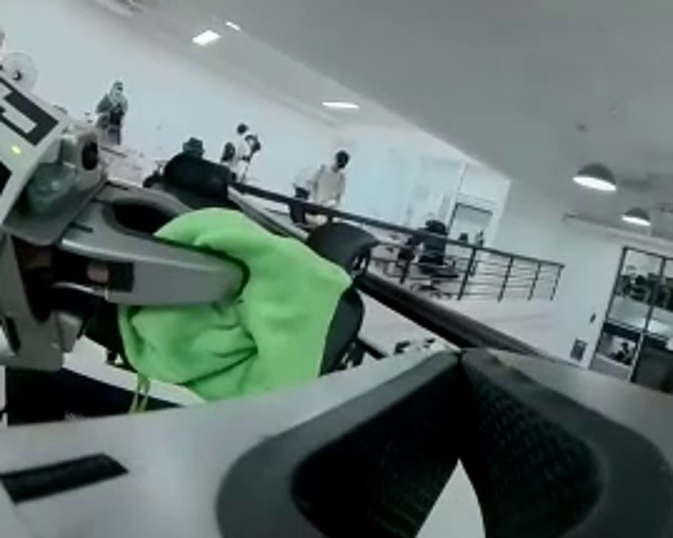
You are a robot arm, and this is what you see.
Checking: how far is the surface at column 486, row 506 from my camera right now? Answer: 101 millimetres
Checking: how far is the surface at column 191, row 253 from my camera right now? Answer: 242 millimetres
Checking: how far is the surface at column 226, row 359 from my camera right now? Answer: 270 millimetres
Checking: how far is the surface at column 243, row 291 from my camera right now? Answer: 258 millimetres
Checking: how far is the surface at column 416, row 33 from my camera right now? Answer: 3087 millimetres
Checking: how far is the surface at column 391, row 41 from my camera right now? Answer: 3124 millimetres
